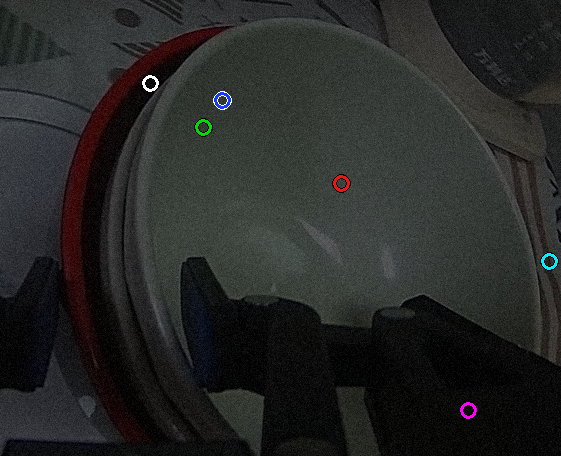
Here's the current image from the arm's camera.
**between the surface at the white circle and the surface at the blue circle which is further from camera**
surface at the blue circle

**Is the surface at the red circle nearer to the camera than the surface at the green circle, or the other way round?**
surface at the green circle

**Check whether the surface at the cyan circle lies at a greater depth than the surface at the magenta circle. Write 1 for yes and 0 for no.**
1

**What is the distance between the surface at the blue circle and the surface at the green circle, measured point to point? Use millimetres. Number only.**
11

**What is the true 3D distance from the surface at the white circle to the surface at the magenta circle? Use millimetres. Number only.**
129

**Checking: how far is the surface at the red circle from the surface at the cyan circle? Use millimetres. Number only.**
434

